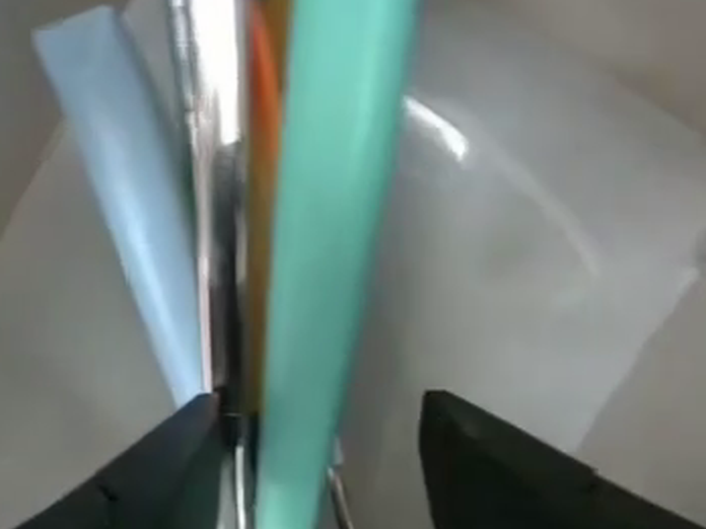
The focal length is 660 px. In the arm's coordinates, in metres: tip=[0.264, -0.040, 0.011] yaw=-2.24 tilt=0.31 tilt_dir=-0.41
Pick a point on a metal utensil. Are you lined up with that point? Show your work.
Metal utensil: pixel (207, 177)
Going straight down, the gripper lands at: (323, 418)
Gap right in the image ≈ -0.018 m
Gap up in the image ≈ 0.038 m
Image right, in the arm's axes = (cos(yaw), sin(yaw)) = (cos(-2.24), sin(-2.24)) = (-0.620, -0.784)
Image up, in the arm's axes = (-sin(yaw), cos(yaw)) = (0.784, -0.620)
Move = gap right * image right + gap up * image up = -0.018 * (-0.620, -0.784) + 0.038 * (0.784, -0.620) = (0.041, -0.009) m
Goal = tip + move = (0.264, -0.040) + (0.041, -0.009) = (0.305, -0.049) m
Length of the move = sqrt(0.041^2 + (-0.009)^2) = 0.042 m
Lined up (within 0.02 m)? 0.042 >= 0.02, so no
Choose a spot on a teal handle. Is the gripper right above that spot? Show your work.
Teal handle: pixel (321, 238)
Going straight down, the gripper lands at: (323, 418)
Gap right in the image ≈ -0.001 m
Gap up in the image ≈ 0.029 m
Image right, in the arm's axes = (cos(yaw), sin(yaw)) = (cos(-2.24), sin(-2.24)) = (-0.620, -0.784)
Image up, in the arm's axes = (-sin(yaw), cos(yaw)) = (0.784, -0.620)
Move = gap right * image right + gap up * image up = -0.001 * (-0.620, -0.784) + 0.029 * (0.784, -0.620) = (0.023, -0.017) m
Goal = tip + move = (0.264, -0.040) + (0.023, -0.017) = (0.287, -0.057) m
Length of the move = sqrt(0.023^2 + (-0.017)^2) = 0.029 m
Lined up (within 0.02 m)? 0.029 >= 0.02, so no
